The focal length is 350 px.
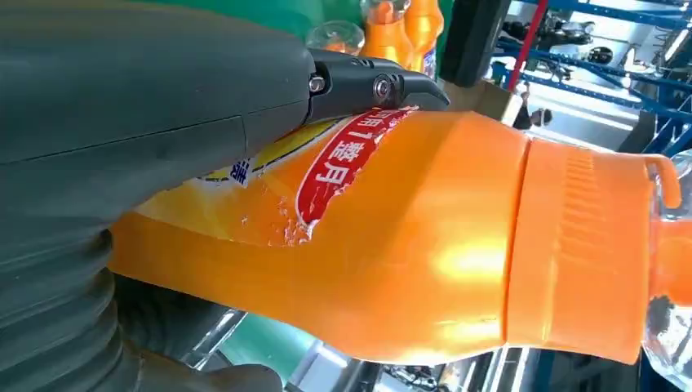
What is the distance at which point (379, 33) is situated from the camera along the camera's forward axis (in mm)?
450

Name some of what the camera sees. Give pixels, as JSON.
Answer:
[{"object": "held bottle", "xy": [457, 261]}]
